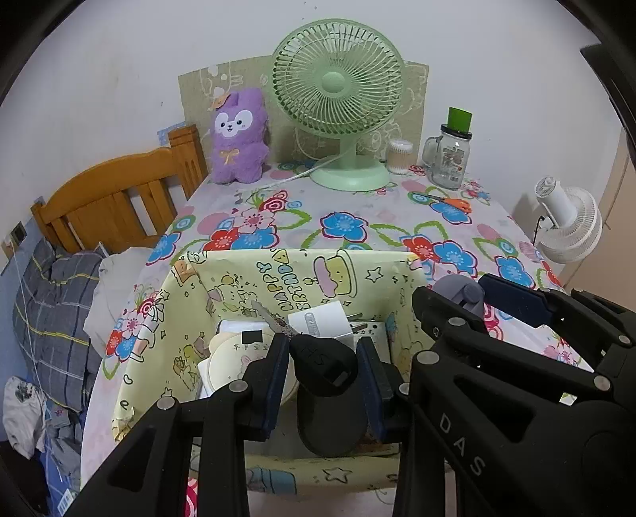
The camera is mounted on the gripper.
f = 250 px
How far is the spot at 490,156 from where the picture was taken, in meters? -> ~0.530 m
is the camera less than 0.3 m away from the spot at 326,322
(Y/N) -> Y
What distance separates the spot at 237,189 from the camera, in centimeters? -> ~47.2 cm
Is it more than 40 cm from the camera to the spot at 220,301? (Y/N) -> N
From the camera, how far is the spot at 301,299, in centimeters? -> ~20.9 cm
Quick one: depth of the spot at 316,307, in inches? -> ~7.9 in
